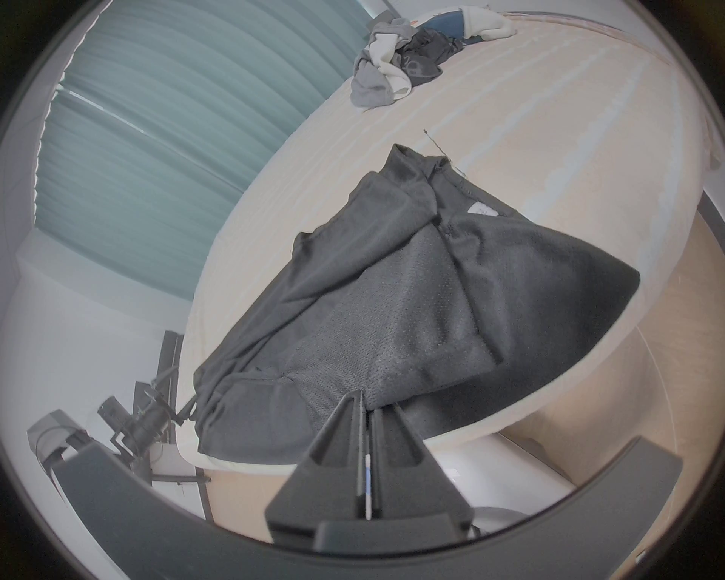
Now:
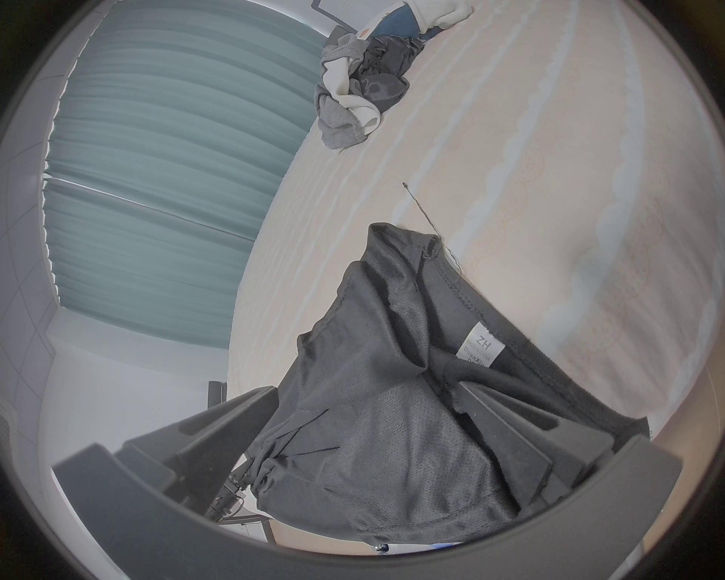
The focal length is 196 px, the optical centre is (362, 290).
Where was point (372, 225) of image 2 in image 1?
[395, 145]
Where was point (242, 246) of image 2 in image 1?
[231, 196]
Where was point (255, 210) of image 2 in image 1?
[253, 162]
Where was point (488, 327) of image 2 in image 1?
[485, 204]
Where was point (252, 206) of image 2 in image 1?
[251, 158]
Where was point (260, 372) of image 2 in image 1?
[231, 301]
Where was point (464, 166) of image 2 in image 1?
[475, 123]
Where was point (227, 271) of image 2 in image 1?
[209, 219]
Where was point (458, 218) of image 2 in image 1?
[465, 149]
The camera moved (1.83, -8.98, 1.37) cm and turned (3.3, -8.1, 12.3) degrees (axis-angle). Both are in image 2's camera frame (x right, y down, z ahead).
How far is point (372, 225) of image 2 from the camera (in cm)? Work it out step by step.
Same point in image 1: (395, 145)
Lens distortion: too large to triangulate
Depth ≈ 16.2 cm
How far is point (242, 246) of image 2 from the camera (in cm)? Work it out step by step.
Same point in image 1: (231, 196)
Lens distortion: too large to triangulate
Depth ≈ 155.5 cm
